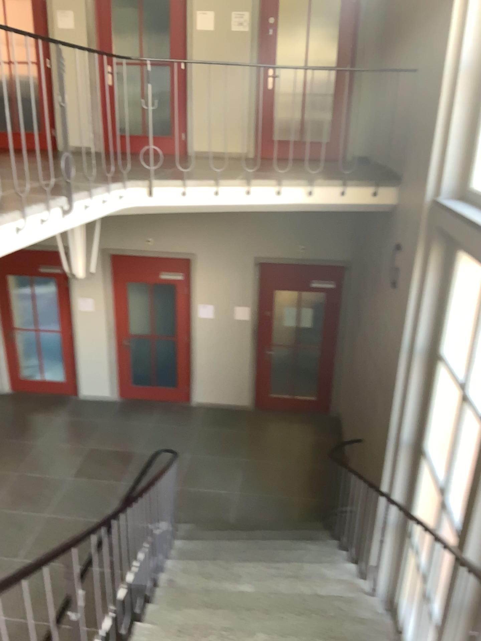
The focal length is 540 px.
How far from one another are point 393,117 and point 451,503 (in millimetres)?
3022

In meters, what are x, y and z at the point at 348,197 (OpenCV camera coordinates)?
(0.94, -1.07, 4.77)

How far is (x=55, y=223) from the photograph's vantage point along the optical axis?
3.40 meters

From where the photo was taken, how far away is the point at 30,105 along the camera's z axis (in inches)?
112

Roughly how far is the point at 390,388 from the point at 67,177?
3.08 m

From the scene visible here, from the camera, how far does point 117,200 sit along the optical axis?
416cm

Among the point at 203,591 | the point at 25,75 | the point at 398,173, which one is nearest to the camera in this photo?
the point at 25,75

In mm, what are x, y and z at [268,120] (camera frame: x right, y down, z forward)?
(223, -1670, 4547)

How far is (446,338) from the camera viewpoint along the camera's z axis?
13.1 feet

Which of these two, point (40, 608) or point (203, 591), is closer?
point (40, 608)

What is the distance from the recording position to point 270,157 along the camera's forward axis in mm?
4621

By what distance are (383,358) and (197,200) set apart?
2.18 meters

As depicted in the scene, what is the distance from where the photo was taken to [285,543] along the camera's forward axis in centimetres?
488

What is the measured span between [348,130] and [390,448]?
2796 millimetres

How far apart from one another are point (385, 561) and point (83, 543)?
2.70 meters

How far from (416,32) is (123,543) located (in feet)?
13.8

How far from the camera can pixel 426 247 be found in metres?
4.10

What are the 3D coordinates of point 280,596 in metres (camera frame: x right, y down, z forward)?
(0.28, 1.96, 3.81)

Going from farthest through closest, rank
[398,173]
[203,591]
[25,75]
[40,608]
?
1. [398,173]
2. [203,591]
3. [25,75]
4. [40,608]

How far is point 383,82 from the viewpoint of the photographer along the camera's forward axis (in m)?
4.50

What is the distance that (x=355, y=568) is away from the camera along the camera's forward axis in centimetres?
441
